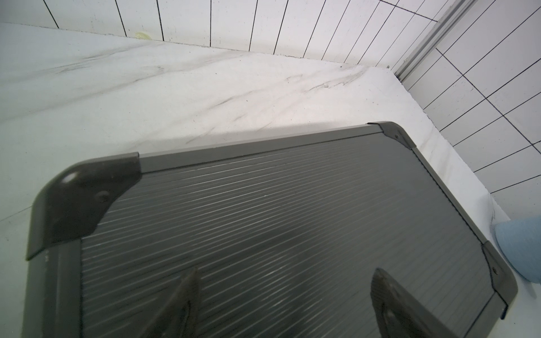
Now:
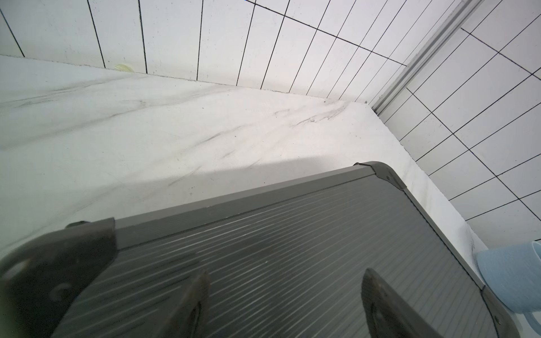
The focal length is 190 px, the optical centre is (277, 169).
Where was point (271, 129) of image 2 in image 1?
[282, 94]
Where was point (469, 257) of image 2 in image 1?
[484, 224]
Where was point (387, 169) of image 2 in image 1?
[396, 128]
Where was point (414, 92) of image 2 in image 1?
[444, 53]
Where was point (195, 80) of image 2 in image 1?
[208, 46]
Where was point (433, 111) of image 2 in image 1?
[464, 73]
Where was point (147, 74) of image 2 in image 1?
[164, 42]
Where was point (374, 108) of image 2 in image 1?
[397, 74]
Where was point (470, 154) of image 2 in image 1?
[504, 120]
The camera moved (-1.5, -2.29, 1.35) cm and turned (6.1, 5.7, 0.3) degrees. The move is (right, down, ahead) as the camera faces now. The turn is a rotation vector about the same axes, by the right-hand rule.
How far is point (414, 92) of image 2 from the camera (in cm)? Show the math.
Same point in image 1: (444, 53)
Lens distortion: small, but non-square pixels can throw off triangulation
Estimated depth ≈ 57.7 cm
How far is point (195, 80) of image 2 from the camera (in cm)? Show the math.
Same point in image 1: (208, 46)
Lens distortion: small, but non-square pixels can throw off triangulation
Estimated depth ≈ 33.8 cm
